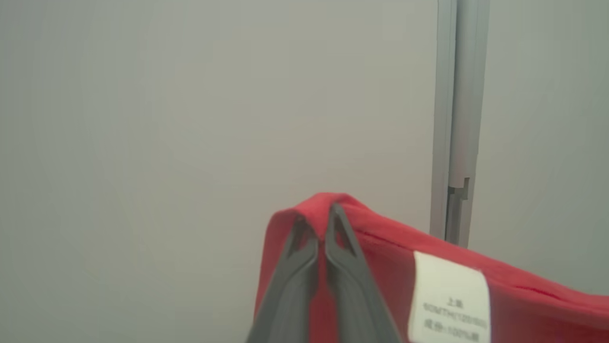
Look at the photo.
Prompt: i need the depth for the grey upright metal strip at 457,83
[meters] Roughly is fine. Answer in JSON.
Response: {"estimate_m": 0.37}

Prompt: Please tell me the depth of the pale wall at 124,113 as seen from the camera. [meters] Roughly is fine. Answer in JSON.
Response: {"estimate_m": 0.31}

Prompt: Distance of the grey upright metal strip at 457,83 relative to the pale wall at 124,113, in meters? Roughly is fine. Answer in JSON.
Response: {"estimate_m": 0.39}

Prompt: Give me the range from the camera to the point at 424,129. [meters] Roughly is fine. Answer in JSON.
Response: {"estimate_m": 0.36}

